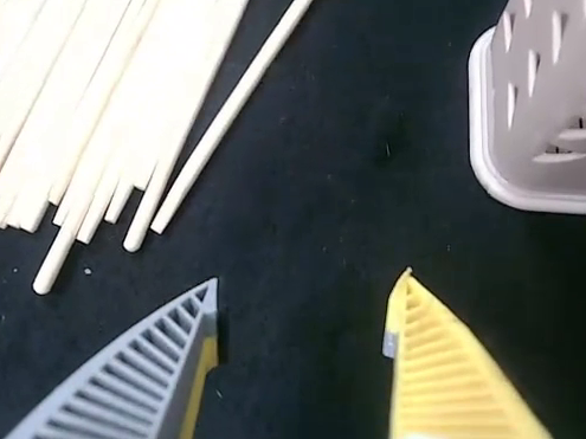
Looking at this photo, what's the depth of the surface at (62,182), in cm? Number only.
19.0
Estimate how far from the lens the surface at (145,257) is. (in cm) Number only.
18.2
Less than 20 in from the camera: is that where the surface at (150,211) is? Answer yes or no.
Yes.
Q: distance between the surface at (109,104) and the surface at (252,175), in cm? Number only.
6.3
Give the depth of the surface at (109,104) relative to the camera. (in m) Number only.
0.199
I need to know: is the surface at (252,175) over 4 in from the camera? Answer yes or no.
Yes.
